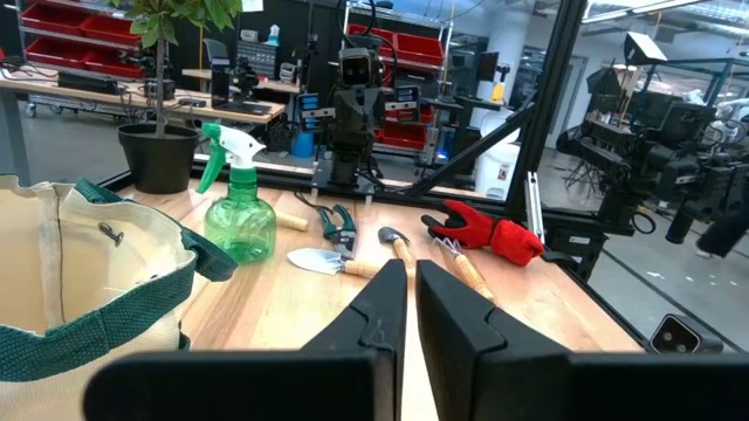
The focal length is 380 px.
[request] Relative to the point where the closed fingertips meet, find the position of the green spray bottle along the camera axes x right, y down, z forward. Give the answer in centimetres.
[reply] (-17.4, -1.5, 34.4)
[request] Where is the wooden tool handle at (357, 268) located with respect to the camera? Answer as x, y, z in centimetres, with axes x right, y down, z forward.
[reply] (-2.5, 6.9, 48.3)
